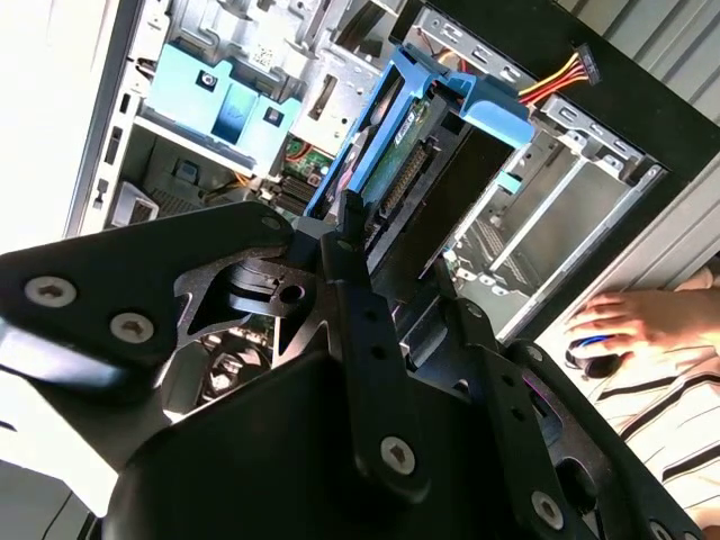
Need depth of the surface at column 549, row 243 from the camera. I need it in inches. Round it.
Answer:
16 in
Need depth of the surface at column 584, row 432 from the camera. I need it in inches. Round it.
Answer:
4 in
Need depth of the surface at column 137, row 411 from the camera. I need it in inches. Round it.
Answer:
3 in
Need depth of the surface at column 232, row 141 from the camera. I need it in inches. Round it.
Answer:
11 in
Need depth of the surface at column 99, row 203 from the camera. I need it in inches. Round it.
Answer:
12 in
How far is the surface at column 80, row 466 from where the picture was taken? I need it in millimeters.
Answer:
63 mm
